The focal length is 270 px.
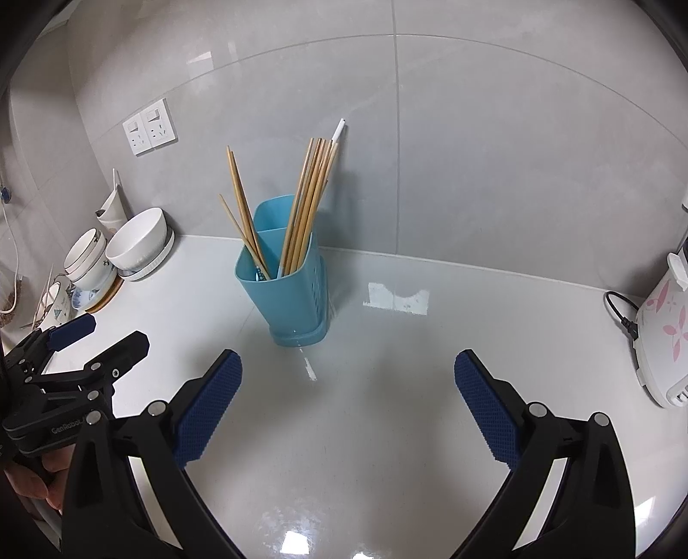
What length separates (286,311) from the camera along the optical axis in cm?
29.1

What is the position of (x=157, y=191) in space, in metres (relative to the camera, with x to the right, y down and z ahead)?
(-0.447, -0.207, 0.470)

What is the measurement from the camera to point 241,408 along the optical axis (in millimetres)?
290

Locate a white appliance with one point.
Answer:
(661, 336)

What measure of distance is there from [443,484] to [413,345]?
0.608ft

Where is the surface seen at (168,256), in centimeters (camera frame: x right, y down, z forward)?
(-42.8, -5.5, 51.8)

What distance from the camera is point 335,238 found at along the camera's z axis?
0.45 m

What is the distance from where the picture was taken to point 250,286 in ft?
0.84

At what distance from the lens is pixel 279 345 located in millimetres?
350

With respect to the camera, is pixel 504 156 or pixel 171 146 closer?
pixel 504 156

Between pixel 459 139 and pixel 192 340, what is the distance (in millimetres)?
480

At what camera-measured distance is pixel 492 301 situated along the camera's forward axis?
14.26 inches

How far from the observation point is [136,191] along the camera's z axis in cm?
48.9

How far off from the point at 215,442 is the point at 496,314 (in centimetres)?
42.6

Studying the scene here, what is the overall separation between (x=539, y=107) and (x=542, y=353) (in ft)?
1.06

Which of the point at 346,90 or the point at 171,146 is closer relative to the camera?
the point at 346,90

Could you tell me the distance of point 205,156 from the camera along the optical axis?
0.38 metres
